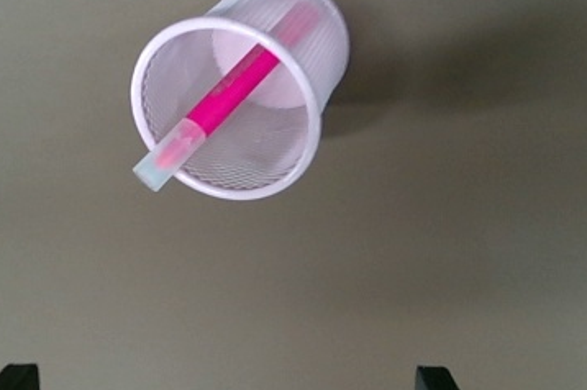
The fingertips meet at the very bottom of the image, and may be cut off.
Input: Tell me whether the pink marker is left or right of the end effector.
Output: Left
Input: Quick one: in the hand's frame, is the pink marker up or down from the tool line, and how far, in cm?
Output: Up by 5.1 cm
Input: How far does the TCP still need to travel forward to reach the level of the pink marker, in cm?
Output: 14.4 cm
